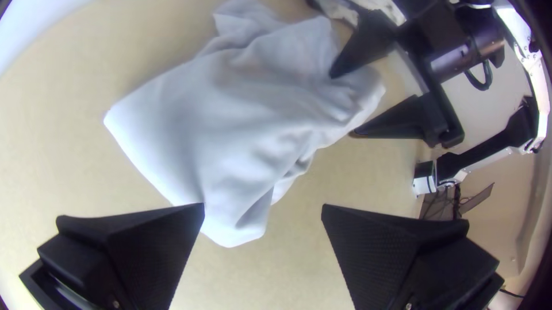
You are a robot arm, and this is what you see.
the point at x=191, y=231 depth from viewpoint (cm) ... 9.3
straight-line distance the point at x=292, y=28 to the point at x=241, y=34 (cm) ... 6.5
the point at x=383, y=217 depth value (cm) ... 6.4
